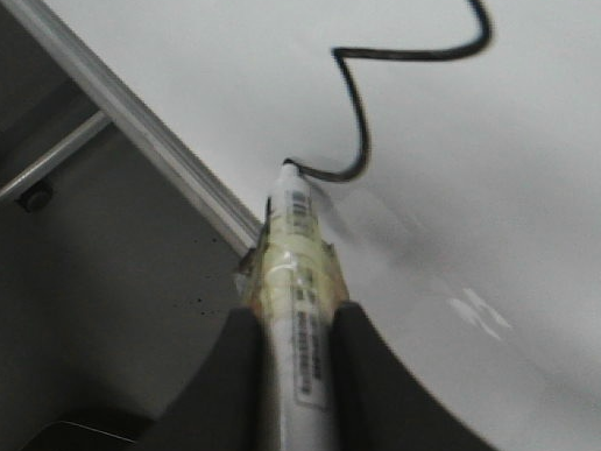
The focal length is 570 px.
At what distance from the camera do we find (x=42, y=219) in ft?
3.73

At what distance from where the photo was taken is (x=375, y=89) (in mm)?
155

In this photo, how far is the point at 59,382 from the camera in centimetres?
103.6

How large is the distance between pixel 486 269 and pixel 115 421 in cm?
94.2

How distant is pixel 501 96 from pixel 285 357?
78 mm

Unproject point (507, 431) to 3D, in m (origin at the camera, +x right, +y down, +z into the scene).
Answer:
(0.061, 0.061, 0.174)

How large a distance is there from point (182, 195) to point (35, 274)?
994 mm

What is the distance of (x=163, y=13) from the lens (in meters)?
0.20

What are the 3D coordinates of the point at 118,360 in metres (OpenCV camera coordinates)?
(-0.326, 0.241, 1.039)

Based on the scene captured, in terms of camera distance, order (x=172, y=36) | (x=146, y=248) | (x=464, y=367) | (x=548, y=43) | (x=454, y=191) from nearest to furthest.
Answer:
(x=548, y=43)
(x=454, y=191)
(x=464, y=367)
(x=172, y=36)
(x=146, y=248)

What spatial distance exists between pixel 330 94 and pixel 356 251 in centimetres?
5.1

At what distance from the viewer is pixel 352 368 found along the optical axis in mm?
90

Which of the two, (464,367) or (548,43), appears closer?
(548,43)

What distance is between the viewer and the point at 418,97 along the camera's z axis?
147mm

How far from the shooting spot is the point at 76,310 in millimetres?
1076

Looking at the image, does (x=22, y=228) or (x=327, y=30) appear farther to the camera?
(x=22, y=228)

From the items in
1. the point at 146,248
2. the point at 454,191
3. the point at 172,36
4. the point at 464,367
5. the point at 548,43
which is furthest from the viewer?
the point at 146,248

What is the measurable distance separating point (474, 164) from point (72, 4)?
0.604 ft

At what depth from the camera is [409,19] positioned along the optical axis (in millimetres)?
140

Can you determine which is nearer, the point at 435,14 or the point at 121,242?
the point at 435,14

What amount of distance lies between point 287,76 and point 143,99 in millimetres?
82

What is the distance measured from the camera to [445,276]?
0.17m

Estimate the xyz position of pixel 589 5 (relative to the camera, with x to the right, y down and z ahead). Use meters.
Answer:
(0.057, -0.044, 0.112)
